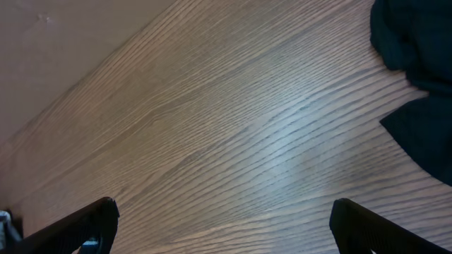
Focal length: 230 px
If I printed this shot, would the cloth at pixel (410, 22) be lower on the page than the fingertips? No.
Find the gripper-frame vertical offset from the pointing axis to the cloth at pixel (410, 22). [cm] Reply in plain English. In the end effector's frame, the vertical correction needed to align with the cloth at pixel (410, 22) is 7.2 cm up.
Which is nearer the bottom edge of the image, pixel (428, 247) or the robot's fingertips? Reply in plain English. Pixel (428, 247) is nearer the bottom of the image than the robot's fingertips.
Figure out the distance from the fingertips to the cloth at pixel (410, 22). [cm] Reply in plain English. The cloth at pixel (410, 22) lies roughly 28.9 cm from the fingertips.
